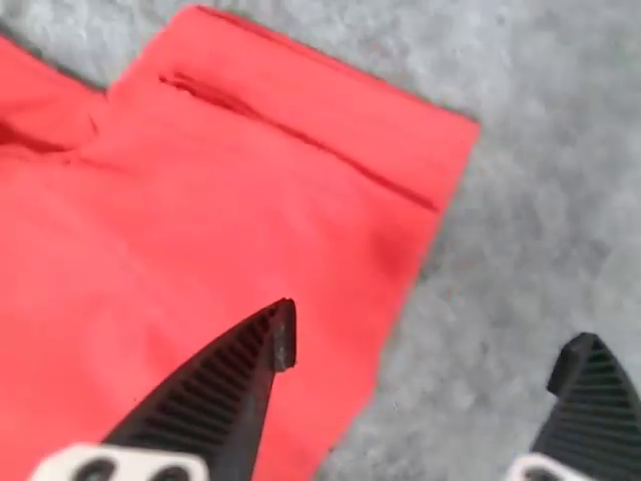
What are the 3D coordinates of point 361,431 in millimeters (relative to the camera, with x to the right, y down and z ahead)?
(14, 84, 199)

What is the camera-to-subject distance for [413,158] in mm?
166

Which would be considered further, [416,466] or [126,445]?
[416,466]

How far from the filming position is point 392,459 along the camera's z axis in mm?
205

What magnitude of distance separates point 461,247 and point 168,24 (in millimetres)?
130

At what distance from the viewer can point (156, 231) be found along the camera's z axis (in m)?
0.16

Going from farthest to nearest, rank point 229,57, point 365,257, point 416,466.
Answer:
point 416,466 → point 365,257 → point 229,57

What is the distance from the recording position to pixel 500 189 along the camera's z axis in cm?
17.3

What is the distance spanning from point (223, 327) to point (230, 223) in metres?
0.04

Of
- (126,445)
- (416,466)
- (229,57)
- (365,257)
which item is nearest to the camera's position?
(126,445)

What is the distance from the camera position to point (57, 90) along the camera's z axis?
145 millimetres

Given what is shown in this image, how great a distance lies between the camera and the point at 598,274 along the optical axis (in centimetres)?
18.8

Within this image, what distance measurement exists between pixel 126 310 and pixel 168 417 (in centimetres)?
9.9

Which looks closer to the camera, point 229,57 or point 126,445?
point 126,445

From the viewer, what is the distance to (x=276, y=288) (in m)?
0.17

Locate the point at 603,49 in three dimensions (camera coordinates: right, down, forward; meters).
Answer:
(0.098, -0.069, 0.162)

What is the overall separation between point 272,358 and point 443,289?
89 mm

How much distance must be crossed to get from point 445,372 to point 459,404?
18 millimetres

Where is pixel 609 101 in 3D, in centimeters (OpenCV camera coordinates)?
(10.3, -5.2, 16.8)

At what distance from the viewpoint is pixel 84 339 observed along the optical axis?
0.567ft

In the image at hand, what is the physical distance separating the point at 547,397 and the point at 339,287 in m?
0.11

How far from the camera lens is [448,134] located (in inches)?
6.46
